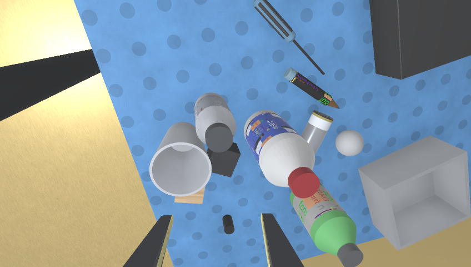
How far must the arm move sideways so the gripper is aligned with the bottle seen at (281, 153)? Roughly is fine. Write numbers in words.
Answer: right seven centimetres
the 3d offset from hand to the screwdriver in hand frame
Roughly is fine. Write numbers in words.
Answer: right eight centimetres, up eleven centimetres, forward twenty-four centimetres
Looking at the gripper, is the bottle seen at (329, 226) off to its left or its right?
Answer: right
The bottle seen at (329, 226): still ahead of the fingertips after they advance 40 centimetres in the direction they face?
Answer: no
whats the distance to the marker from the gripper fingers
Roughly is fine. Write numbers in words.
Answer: twenty-eight centimetres
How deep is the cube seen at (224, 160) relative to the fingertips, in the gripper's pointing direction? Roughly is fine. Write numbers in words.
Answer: twenty centimetres
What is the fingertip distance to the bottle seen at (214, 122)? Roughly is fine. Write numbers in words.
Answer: fourteen centimetres
